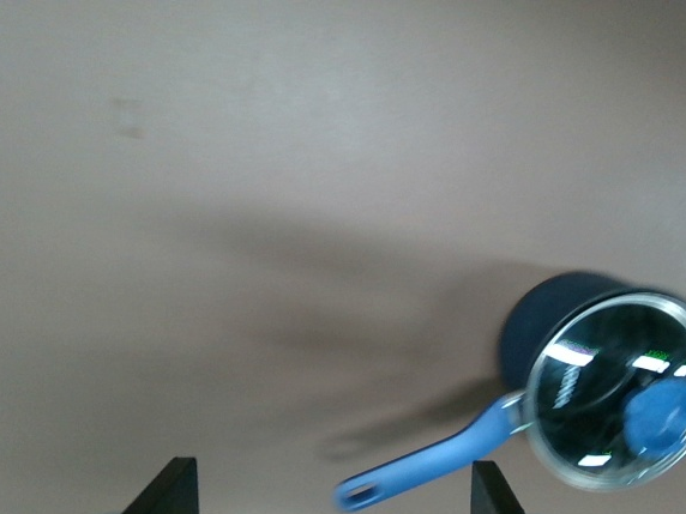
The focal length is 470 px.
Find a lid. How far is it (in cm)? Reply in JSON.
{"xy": [624, 382], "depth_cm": 38.1}
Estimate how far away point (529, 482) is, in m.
0.512
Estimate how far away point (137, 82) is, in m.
0.367
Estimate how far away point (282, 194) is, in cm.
40.2
